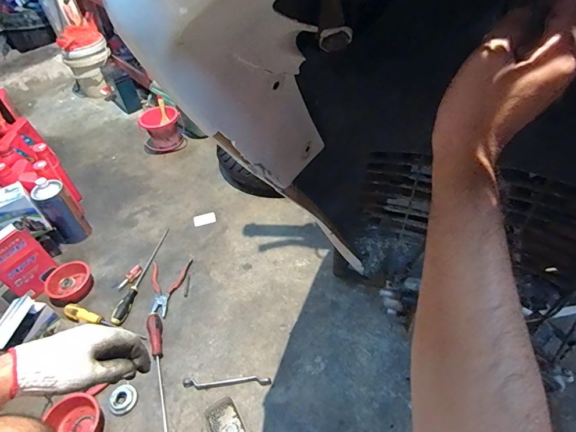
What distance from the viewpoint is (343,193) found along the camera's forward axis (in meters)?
0.601

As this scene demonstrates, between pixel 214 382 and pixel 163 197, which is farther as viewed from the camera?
pixel 163 197

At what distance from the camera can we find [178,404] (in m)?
0.792

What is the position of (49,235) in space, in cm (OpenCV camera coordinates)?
(-74.7, 6.3, 111.2)

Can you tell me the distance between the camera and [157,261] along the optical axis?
3.565 ft

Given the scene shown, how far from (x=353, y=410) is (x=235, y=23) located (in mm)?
784

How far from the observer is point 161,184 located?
1362mm

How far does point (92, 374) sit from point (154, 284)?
644 mm

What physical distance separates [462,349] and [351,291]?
75.0cm

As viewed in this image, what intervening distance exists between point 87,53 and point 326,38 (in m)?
1.888

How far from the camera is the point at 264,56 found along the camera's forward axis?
0.282 m

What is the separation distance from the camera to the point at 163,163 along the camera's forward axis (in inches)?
57.71

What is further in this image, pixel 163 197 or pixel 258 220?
pixel 163 197

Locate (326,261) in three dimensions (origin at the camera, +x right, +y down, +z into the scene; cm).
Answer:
(11.2, 13.4, 104.3)

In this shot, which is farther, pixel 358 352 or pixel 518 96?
pixel 358 352

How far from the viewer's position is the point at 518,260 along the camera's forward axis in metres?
0.560

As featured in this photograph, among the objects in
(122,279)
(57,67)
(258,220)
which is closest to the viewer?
(122,279)

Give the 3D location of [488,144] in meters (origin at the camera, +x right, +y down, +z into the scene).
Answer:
(0.142, -0.050, 0.260)

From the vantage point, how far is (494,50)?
251mm

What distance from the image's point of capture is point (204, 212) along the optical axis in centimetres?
122.6

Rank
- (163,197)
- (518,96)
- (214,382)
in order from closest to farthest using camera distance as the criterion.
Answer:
(518,96) → (214,382) → (163,197)

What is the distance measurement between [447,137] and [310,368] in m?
0.698

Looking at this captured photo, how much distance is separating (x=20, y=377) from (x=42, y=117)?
6.236ft
